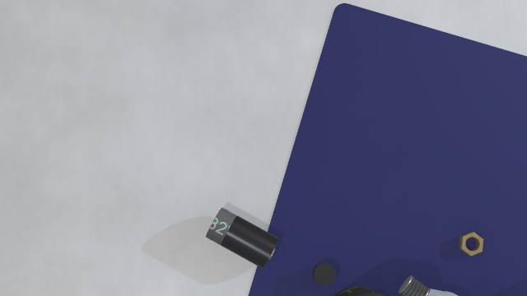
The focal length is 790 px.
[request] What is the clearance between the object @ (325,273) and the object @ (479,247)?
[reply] 3.9 inches.
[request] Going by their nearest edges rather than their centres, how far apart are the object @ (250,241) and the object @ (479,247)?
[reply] 5.5 inches.
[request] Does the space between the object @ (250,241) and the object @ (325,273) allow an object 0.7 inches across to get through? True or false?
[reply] True.
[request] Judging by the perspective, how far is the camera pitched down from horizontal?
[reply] 84 deg.
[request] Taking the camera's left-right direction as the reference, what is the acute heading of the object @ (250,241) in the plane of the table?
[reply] 29 deg.
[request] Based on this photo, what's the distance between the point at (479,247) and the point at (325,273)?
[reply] 4.7 inches.
